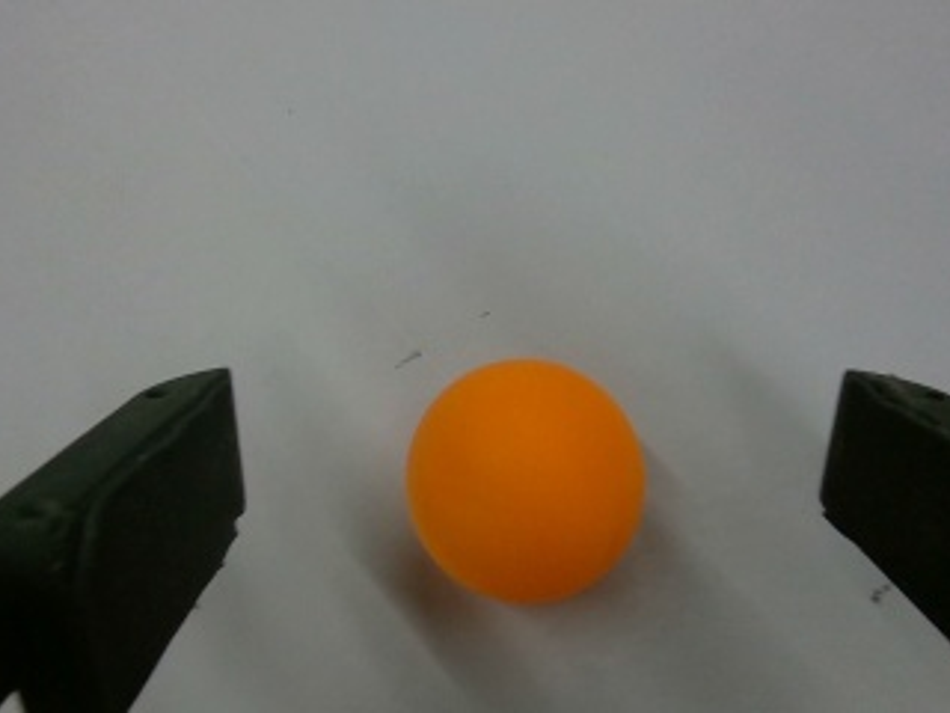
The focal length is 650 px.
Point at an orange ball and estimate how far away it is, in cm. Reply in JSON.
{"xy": [523, 453], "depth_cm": 9.2}
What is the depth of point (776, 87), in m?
0.170
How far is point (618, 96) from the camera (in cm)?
16.7
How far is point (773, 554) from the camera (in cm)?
12.4
